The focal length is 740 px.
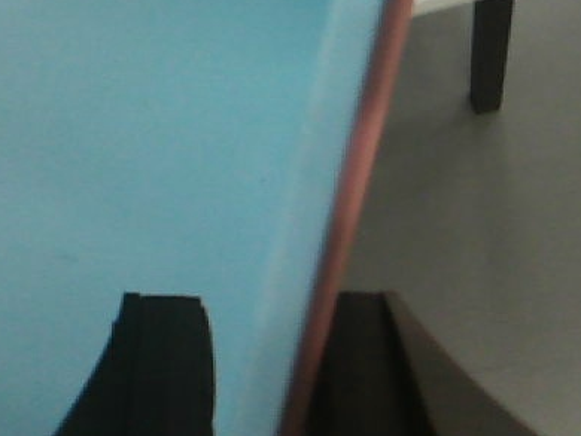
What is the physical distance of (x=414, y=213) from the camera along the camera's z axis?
43.25 inches

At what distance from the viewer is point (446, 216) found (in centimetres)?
108.3

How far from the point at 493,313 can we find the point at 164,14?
36.70 inches

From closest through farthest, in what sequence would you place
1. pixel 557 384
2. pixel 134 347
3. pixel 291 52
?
pixel 134 347, pixel 291 52, pixel 557 384

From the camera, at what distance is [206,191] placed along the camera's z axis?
18.5cm

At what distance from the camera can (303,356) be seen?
0.10 m

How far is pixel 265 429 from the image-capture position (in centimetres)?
10.1

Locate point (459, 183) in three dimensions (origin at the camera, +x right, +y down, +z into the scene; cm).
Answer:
(24.7, -5.1, 108.4)

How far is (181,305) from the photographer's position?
10.8cm

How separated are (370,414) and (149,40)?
0.13 metres

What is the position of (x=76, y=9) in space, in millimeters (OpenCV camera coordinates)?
(-56, -55, 189)

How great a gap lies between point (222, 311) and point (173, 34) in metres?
0.07

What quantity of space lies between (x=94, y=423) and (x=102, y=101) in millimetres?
120

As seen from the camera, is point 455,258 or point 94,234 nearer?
point 94,234

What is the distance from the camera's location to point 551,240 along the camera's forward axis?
1044mm

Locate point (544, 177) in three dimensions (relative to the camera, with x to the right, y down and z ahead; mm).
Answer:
(359, -58, 1057)

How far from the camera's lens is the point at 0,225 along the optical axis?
0.20m

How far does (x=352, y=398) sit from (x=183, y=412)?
0.02 meters

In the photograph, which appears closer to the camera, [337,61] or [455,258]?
[337,61]

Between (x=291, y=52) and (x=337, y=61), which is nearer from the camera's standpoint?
(x=337, y=61)

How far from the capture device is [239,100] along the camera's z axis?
0.18 metres

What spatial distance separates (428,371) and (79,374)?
0.398 feet

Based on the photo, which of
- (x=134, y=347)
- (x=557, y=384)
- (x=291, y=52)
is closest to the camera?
(x=134, y=347)
